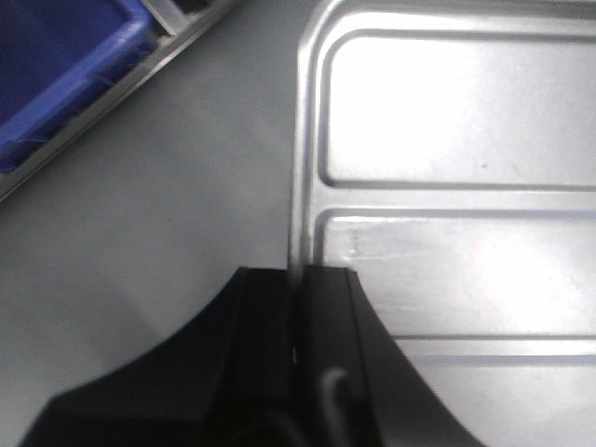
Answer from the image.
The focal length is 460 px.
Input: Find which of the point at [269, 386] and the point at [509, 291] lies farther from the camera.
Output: That would be the point at [509, 291].
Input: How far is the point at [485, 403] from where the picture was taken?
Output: The point at [485, 403] sits about 15.3cm away.
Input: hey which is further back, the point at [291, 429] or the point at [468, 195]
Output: The more distant is the point at [468, 195].
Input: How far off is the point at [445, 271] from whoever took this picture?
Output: 15.1cm or so.
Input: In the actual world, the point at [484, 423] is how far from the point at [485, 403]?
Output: Best guess: 0.7cm.
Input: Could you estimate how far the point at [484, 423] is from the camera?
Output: Its depth is about 14.9cm.
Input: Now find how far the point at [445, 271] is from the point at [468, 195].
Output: Roughly 2.6cm.
